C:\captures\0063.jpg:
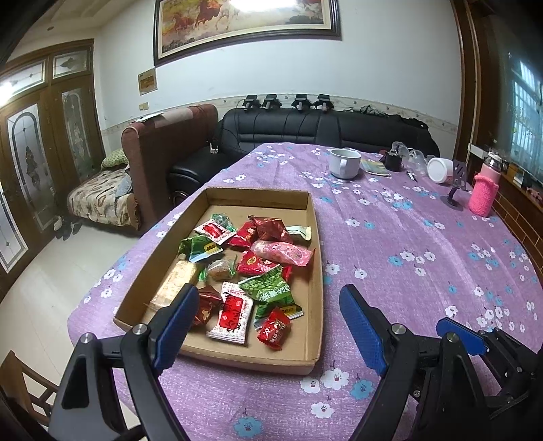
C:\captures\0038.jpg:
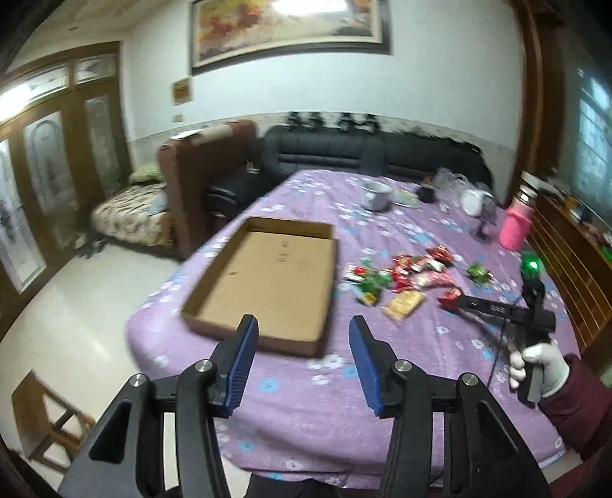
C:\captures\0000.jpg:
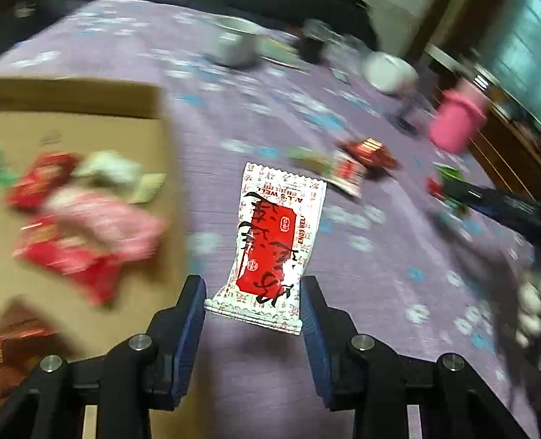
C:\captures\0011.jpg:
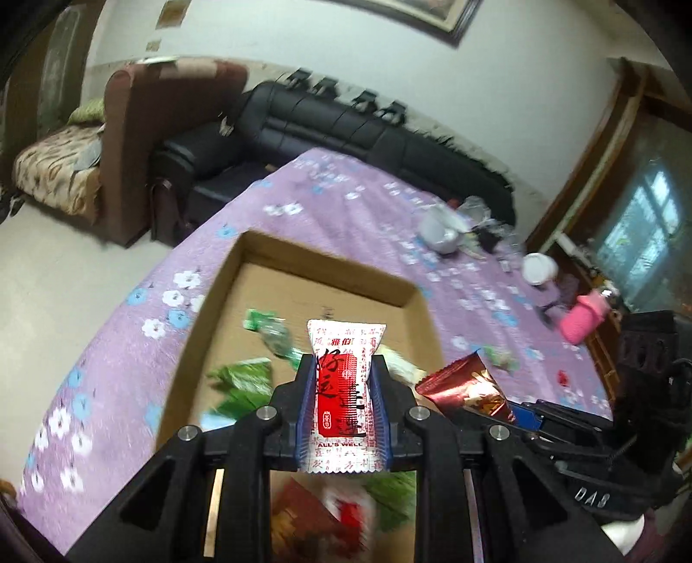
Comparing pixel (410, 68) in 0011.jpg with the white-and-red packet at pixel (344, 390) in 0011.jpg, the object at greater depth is pixel (410, 68) in 0011.jpg.
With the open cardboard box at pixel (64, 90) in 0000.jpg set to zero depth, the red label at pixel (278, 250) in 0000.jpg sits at -9 cm.
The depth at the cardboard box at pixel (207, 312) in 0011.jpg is 18 cm.
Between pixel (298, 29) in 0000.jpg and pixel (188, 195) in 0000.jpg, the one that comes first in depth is pixel (188, 195) in 0000.jpg.
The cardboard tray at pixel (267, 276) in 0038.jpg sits 41 cm from the camera.
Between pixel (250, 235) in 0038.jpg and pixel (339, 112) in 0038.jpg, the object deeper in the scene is pixel (339, 112) in 0038.jpg.
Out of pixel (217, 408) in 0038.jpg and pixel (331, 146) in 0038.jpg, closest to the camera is pixel (217, 408) in 0038.jpg.
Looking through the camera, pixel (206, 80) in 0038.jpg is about 165 cm away.
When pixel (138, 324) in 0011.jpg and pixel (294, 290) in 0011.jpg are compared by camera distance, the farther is pixel (294, 290) in 0011.jpg.
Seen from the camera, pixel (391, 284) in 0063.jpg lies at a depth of 24 cm.
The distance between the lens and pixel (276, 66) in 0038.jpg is 147 cm.
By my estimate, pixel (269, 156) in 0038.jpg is 170 cm from the camera.
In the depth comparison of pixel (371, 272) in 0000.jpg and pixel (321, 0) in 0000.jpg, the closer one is pixel (371, 272) in 0000.jpg.
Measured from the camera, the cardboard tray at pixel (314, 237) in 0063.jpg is 28 cm away.
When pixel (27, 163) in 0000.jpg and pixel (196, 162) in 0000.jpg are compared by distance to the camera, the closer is pixel (27, 163) in 0000.jpg.
